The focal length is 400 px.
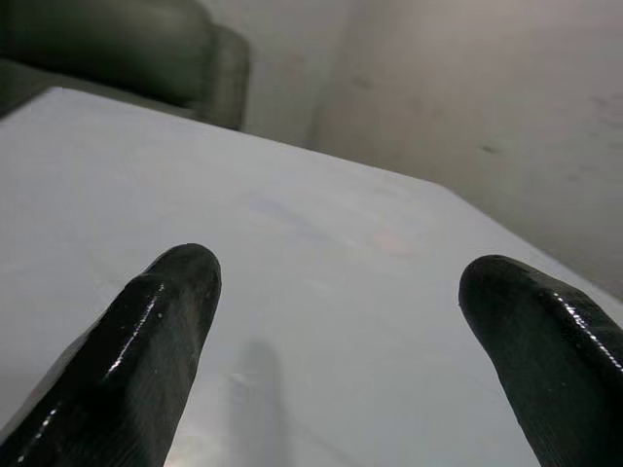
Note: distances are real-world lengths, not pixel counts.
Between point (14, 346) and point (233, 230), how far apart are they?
189 mm

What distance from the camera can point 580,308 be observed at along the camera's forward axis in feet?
0.228

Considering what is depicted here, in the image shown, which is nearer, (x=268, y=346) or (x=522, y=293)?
(x=522, y=293)

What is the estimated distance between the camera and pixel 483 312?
0.092 m

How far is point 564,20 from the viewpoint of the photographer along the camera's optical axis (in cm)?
85.4

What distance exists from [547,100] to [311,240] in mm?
772

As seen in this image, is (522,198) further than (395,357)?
Yes

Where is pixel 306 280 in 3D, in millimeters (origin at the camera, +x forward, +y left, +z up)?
(300, 7, -34)

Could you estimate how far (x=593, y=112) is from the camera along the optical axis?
2.724 feet

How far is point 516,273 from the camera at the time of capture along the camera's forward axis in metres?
0.083

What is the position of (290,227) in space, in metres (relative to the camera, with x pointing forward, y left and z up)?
(0.387, 0.025, 0.009)

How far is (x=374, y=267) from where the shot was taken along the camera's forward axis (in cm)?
36.6

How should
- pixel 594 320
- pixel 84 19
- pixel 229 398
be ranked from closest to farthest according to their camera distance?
pixel 594 320 < pixel 229 398 < pixel 84 19

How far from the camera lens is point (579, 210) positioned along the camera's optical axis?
2.740ft

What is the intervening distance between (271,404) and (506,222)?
2.767 ft

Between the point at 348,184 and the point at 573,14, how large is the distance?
2.179 feet

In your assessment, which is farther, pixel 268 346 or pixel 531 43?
pixel 531 43

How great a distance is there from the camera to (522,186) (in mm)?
876

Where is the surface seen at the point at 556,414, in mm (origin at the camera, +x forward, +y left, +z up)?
(68, -42, -31)

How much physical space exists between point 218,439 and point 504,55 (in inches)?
41.07

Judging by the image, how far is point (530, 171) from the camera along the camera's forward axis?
2.856ft

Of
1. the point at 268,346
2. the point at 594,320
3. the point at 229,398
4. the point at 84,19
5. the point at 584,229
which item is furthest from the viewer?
the point at 84,19

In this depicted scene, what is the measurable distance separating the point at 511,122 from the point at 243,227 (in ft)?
2.606
